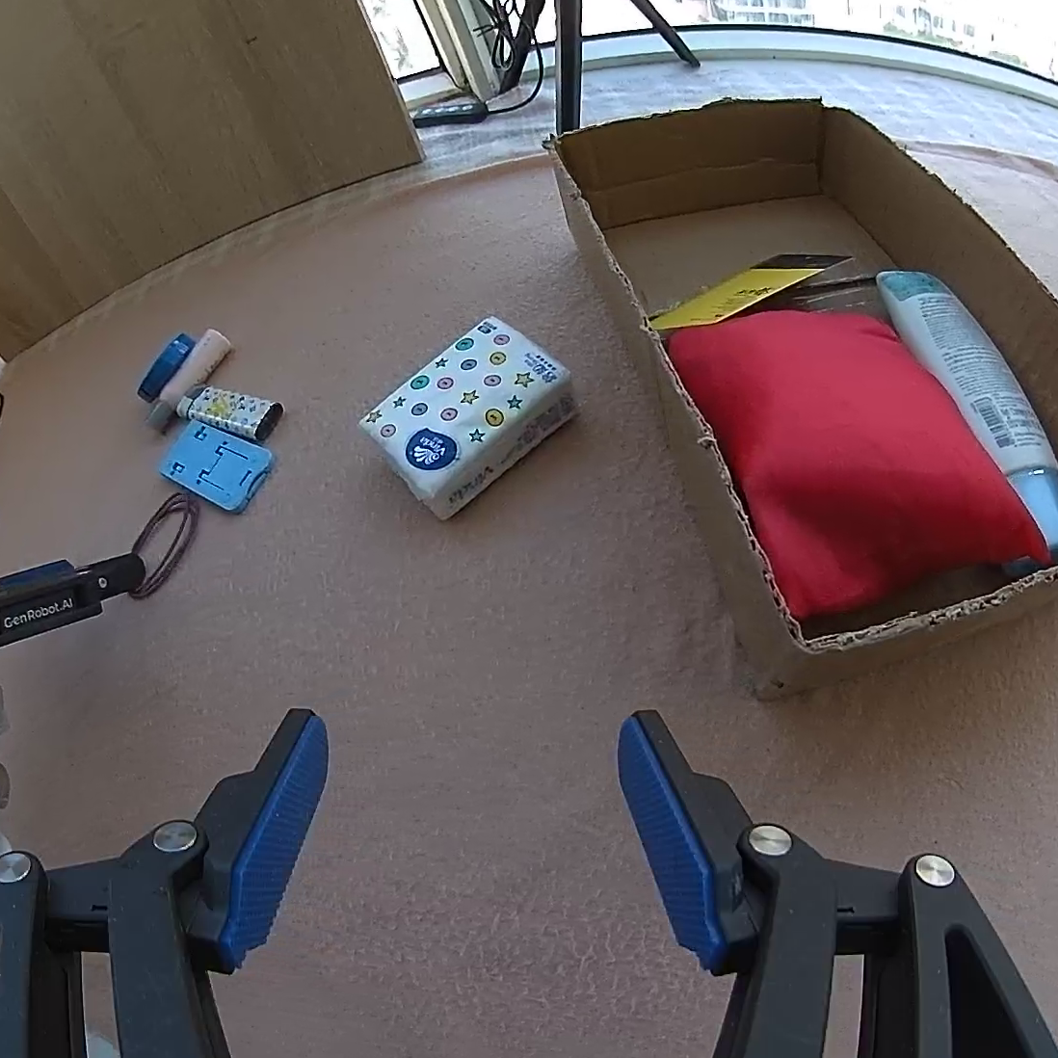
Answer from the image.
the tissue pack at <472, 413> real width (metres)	0.08
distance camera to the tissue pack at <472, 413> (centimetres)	22
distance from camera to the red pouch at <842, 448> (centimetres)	14
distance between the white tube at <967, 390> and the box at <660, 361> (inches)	5
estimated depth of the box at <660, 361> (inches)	6
